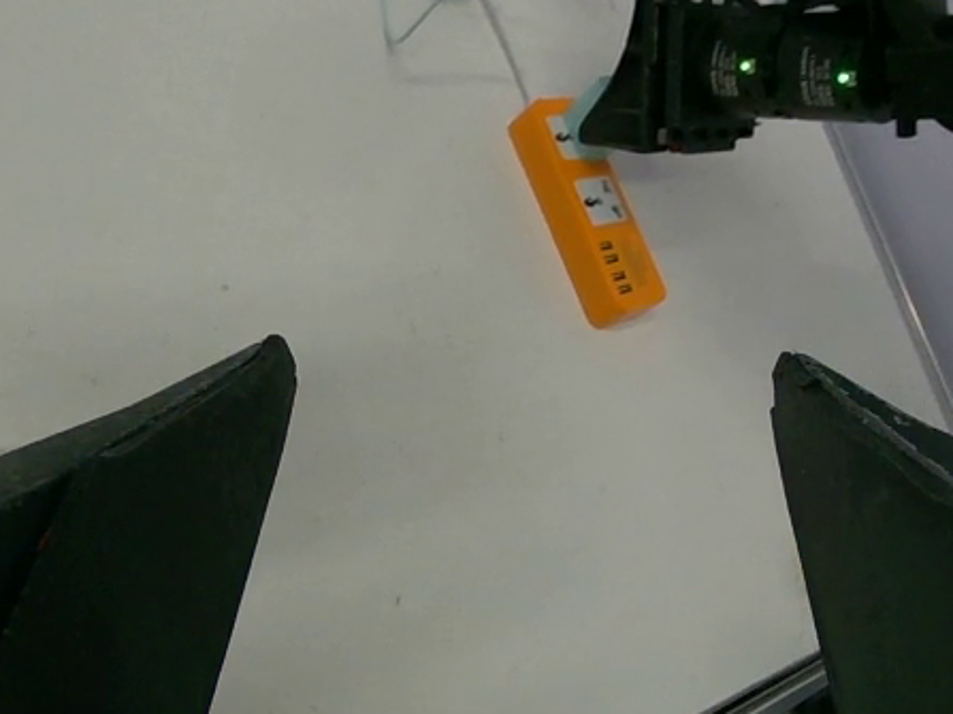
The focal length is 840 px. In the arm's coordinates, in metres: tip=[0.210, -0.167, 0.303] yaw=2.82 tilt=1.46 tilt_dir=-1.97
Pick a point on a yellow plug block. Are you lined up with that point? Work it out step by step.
Yellow plug block: at (578, 192)
Going straight down, the gripper lands at: (156, 598)
Offset right in the picture ≈ 0.185 m
Offset up in the picture ≈ 0.269 m
Picture right, in the arm's axes = (cos(yaw), sin(yaw)) = (cos(2.82), sin(2.82)) = (-0.949, 0.316)
Picture up, in the arm's axes = (-sin(yaw), cos(yaw)) = (-0.316, -0.949)
Move = offset right × picture right + offset up × picture up = 0.185 × (-0.949, 0.316) + 0.269 × (-0.316, -0.949) = (-0.261, -0.197) m
New position = tip + move = (0.210, -0.167) + (-0.261, -0.197) = (-0.051, -0.364) m
Distance to move = √((-0.261)² + (-0.197)²) = 0.327 m
Lined up (within 0.02 m)? 0.327 ≥ 0.02, so no
